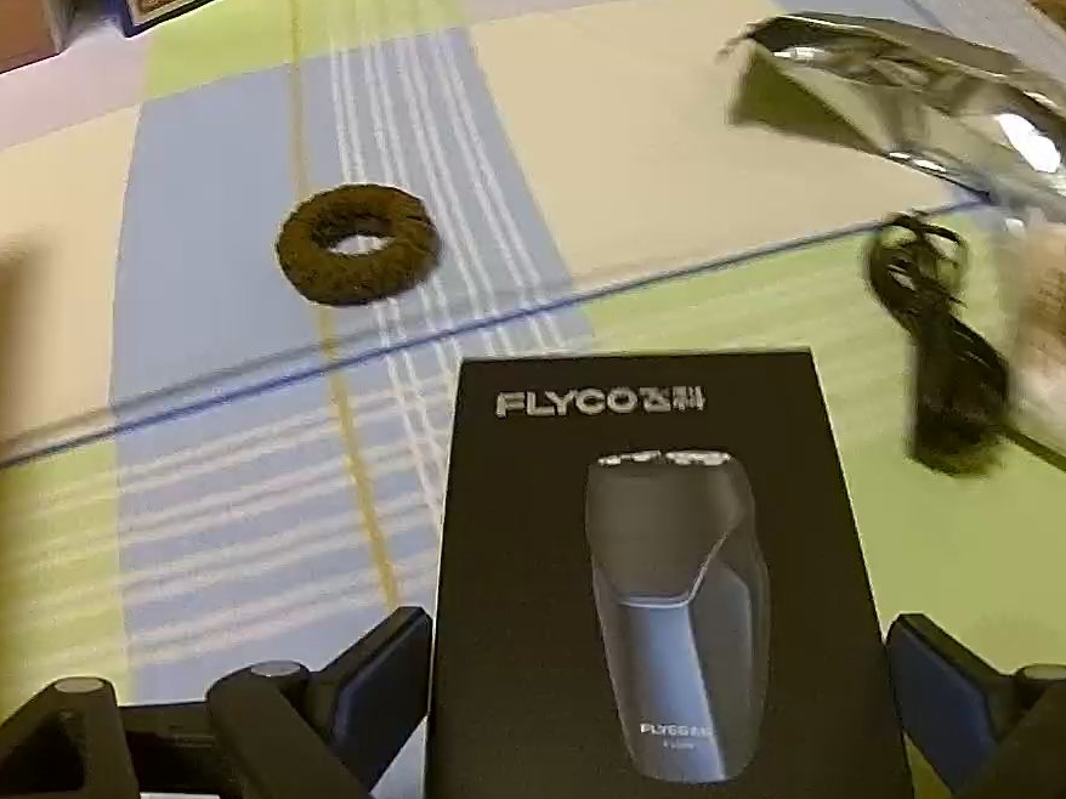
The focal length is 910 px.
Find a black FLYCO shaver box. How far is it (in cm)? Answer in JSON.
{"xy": [658, 659], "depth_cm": 13.2}
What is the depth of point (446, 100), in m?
0.33
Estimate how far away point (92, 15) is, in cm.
36.5
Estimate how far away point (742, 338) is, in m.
0.27
